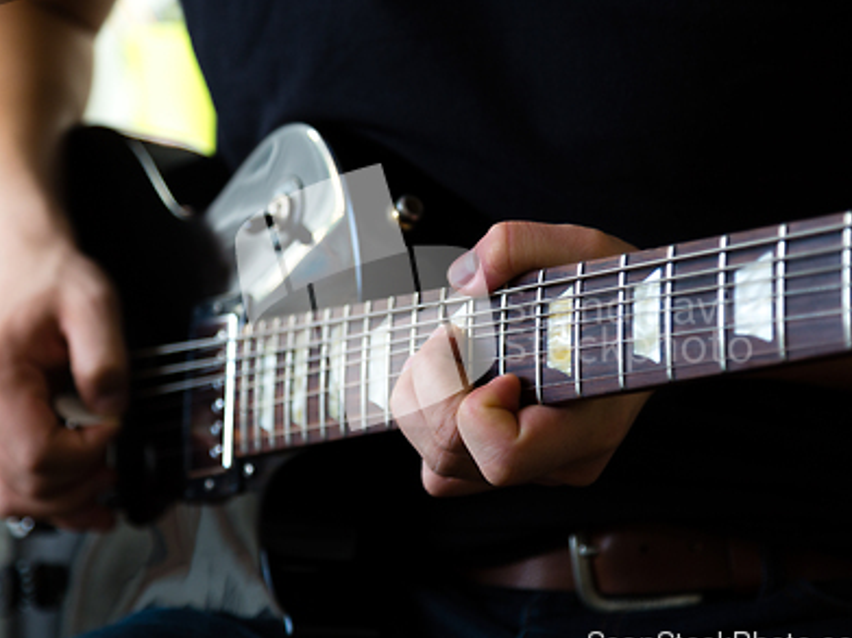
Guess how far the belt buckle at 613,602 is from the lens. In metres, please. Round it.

0.41 m.

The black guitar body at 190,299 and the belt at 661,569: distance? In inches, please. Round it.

Best guess: 10 in.

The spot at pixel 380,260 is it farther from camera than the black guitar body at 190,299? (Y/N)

N.

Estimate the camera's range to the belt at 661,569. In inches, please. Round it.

Depth: 16 in.

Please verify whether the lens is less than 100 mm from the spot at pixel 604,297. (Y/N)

N.

